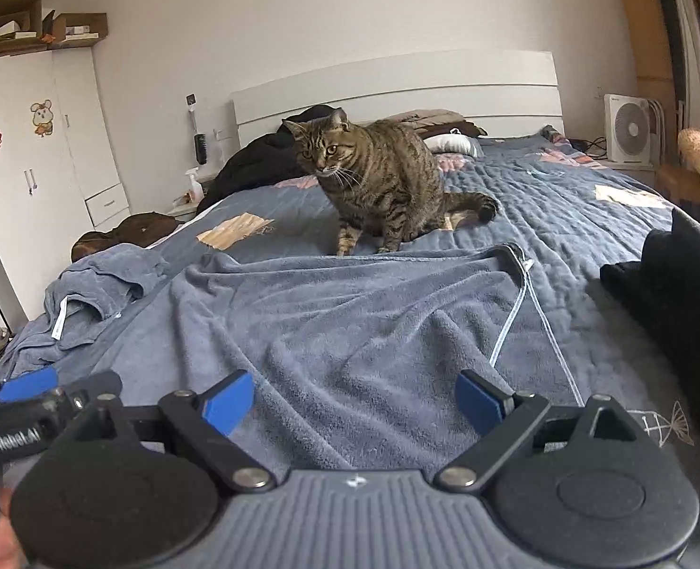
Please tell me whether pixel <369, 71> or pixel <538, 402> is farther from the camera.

Pixel <369, 71>, I'd say.

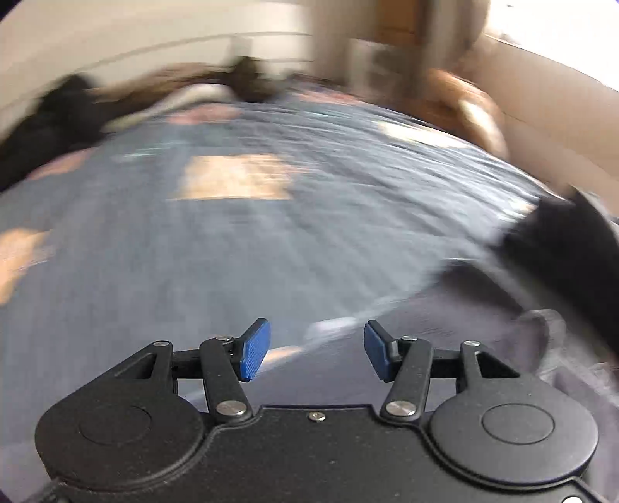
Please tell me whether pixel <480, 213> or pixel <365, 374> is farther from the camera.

Pixel <480, 213>, I'd say.

